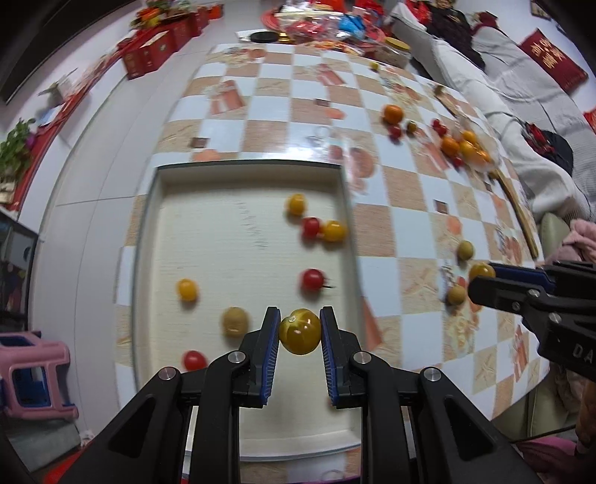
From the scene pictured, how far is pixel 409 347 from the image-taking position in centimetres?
22.1

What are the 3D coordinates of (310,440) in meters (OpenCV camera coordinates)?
(0.010, 0.184, 0.171)

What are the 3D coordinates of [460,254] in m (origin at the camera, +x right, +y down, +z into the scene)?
(0.214, 0.000, 0.252)

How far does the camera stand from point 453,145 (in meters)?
0.30

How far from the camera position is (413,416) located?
2.32 inches

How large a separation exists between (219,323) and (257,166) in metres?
0.16

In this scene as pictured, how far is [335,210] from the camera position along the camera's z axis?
0.831ft

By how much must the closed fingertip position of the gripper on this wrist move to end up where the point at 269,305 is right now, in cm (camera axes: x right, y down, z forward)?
(-2.9, 1.3, 8.1)

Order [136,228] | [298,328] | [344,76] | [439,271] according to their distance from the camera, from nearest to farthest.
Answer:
[298,328] → [136,228] → [439,271] → [344,76]

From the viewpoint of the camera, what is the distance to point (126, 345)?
0.18 m

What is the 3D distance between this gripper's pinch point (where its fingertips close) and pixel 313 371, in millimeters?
104

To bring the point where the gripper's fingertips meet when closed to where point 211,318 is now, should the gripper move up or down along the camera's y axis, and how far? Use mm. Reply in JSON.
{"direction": "down", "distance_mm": 26}

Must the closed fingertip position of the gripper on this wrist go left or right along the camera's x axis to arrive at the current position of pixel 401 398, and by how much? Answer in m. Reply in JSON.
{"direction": "right", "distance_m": 0.036}

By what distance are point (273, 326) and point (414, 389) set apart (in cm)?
6.6

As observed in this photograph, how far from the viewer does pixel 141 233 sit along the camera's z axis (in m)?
0.18

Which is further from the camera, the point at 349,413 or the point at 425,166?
the point at 425,166

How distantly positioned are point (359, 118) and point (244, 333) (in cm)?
34.2

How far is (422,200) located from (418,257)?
8.7 centimetres

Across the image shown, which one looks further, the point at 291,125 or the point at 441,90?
the point at 441,90

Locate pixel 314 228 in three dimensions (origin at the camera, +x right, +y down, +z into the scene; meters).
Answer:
(0.014, -0.026, 0.224)

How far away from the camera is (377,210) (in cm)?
26.4

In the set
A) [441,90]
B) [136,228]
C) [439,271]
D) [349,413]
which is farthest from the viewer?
[441,90]

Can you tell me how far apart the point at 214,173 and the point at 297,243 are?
120mm

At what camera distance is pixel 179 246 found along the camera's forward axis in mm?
215

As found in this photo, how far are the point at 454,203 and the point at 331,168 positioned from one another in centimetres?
20.8

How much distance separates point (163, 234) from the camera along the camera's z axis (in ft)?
0.71

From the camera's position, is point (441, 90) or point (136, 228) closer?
point (136, 228)
